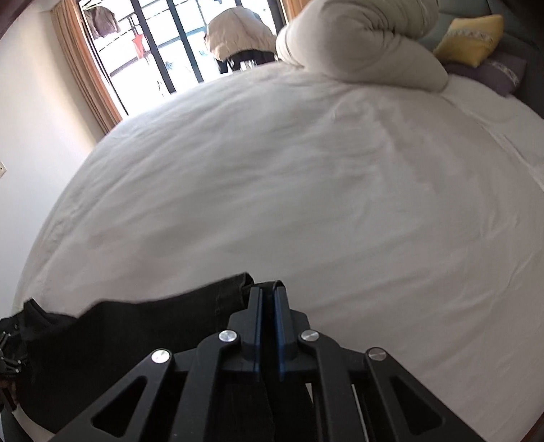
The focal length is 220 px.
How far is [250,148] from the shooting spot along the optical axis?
38.3 centimetres

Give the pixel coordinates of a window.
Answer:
[165,41]

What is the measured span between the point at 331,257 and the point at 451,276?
0.437ft

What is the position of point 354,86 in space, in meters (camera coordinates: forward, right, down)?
(0.552, 0.249, -0.408)

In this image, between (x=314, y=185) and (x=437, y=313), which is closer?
(x=437, y=313)

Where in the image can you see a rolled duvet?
[363, 41]

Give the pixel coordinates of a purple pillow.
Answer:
(500, 73)

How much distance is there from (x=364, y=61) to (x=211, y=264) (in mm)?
673

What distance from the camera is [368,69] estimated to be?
51.0 cm

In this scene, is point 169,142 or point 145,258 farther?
point 169,142

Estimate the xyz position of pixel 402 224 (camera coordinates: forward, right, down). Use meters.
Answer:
(0.219, 0.145, 0.002)

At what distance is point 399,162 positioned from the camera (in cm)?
29.1

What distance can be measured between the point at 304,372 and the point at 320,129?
404 mm

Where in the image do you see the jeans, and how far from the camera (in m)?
[140, 332], 0.180 m

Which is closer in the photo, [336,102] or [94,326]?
[94,326]

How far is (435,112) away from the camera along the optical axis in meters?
0.409

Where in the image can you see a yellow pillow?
[471,37]

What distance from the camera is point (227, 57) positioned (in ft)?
4.600

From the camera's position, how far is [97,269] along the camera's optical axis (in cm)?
25.6

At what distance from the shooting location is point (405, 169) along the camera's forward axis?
0.914 feet

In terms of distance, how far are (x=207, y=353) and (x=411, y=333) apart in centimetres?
17.0

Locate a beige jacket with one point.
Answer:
(241, 37)

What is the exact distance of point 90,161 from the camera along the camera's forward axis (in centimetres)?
64.2
